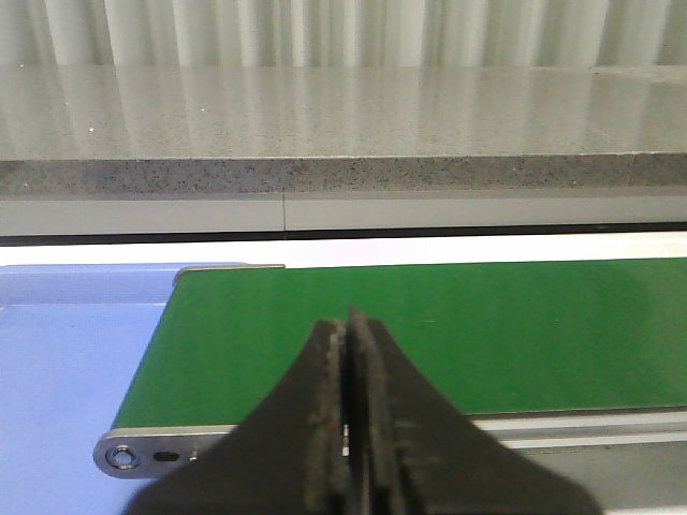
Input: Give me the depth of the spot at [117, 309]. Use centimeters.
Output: 45.3 cm
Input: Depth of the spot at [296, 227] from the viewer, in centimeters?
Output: 58.7 cm
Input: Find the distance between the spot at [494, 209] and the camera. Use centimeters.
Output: 59.1 cm
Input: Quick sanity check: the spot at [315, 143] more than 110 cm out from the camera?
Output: no
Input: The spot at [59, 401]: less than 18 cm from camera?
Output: no
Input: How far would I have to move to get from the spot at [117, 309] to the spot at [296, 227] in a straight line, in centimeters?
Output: 20.7 cm
